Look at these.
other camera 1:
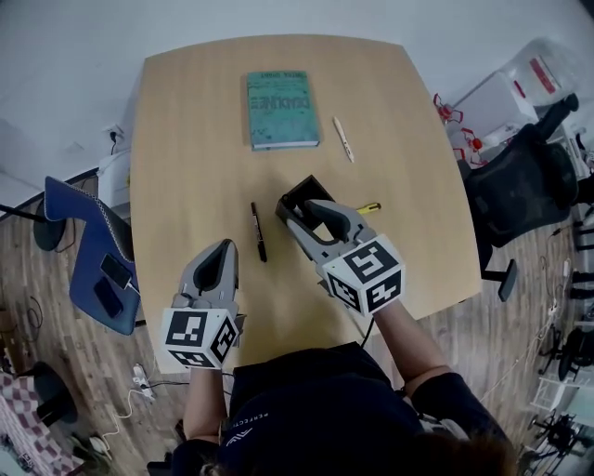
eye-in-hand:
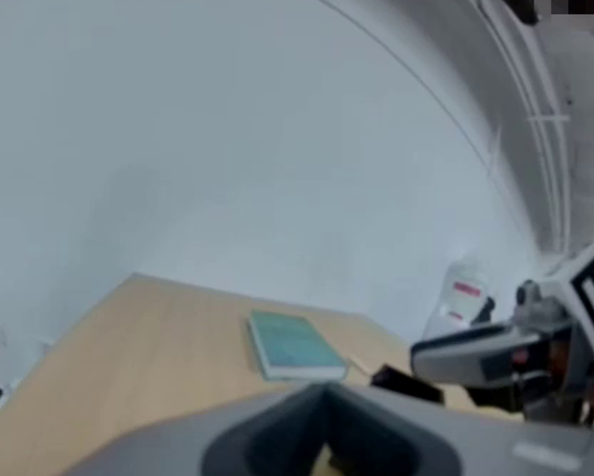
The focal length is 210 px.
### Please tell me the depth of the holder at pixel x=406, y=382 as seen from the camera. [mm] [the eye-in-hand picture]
Approximately 201 millimeters

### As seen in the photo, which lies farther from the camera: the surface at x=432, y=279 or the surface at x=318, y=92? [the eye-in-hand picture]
The surface at x=432, y=279

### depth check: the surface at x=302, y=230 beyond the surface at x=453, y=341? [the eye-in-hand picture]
Yes

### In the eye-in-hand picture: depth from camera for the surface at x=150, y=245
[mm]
Approximately 626 millimeters

